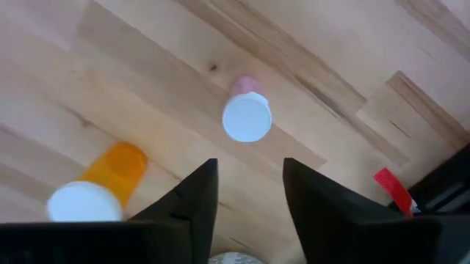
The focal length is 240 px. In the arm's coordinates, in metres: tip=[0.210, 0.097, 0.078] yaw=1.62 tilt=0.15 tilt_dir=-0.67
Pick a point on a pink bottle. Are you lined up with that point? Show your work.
Pink bottle: pixel (247, 111)
Where the gripper would land: (257, 143)
Error right in the image ≈ -0.006 m
Error up in the image ≈ 0.017 m
Image right, in the arm's axes = (cos(yaw), sin(yaw)) = (cos(1.62), sin(1.62)) = (-0.049, 0.999)
Image up, in the arm's axes = (-sin(yaw), cos(yaw)) = (-0.999, -0.049)
Move = error right · image right + error up · image up = -0.006 · (-0.049, 0.999) + 0.017 · (-0.999, -0.049) = (-0.017, -0.007) m
Target = tip + move = (0.210, 0.097) + (-0.017, -0.007) = (0.193, 0.090) m
Distance to move = √((-0.017)² + (-0.007)²) = 0.018 m
Lined up (within 0.02 m)? 0.018 < 0.02, so yes
